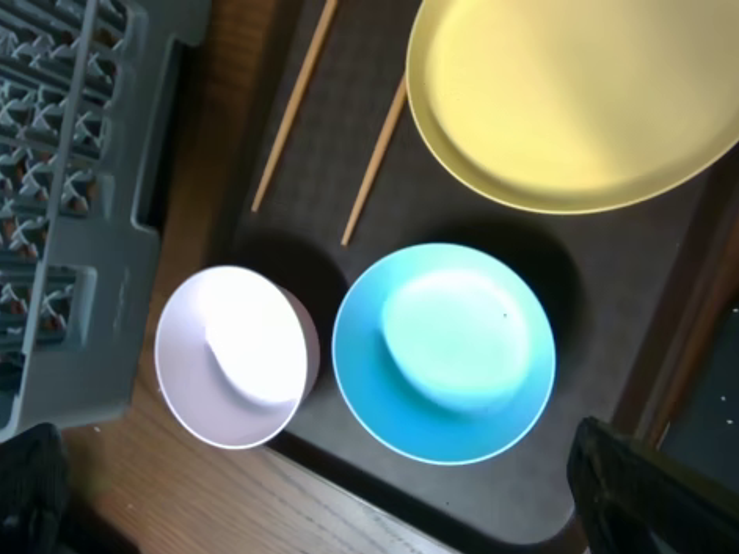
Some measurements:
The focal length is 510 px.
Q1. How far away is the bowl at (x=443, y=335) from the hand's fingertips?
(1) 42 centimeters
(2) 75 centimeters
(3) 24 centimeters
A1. (3) 24 centimeters

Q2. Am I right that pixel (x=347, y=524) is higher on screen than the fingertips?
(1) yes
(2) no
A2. (2) no

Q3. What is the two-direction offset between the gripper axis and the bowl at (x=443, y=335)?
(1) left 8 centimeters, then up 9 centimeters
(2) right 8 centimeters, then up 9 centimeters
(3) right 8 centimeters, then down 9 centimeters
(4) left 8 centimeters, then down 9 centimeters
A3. (3) right 8 centimeters, then down 9 centimeters

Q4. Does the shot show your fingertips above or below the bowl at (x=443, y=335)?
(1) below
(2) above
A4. (1) below

